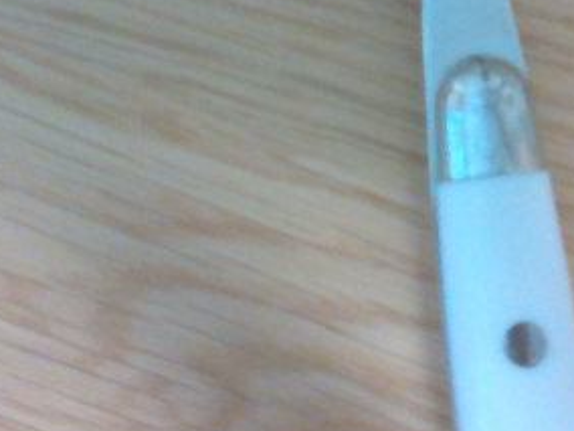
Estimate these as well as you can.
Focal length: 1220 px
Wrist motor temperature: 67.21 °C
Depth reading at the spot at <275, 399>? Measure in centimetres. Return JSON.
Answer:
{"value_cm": 14.4}
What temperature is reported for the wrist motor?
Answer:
The reported wrist motor temperature is 67.21 °C.
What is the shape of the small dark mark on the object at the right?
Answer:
The small dark mark is round.
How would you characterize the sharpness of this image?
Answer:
Blurry and lacking fine detail.
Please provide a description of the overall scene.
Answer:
A long, narrow, whitish object extends along the right side of the view, over a light brown surface with a visible wood grain. The object has a shiny, rounded section near the top and a dark round spot lower down. The rest of the surface appears empty.
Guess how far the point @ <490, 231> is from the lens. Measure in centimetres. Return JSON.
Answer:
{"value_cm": 13.5}
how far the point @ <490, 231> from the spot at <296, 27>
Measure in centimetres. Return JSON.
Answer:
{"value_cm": 3.3}
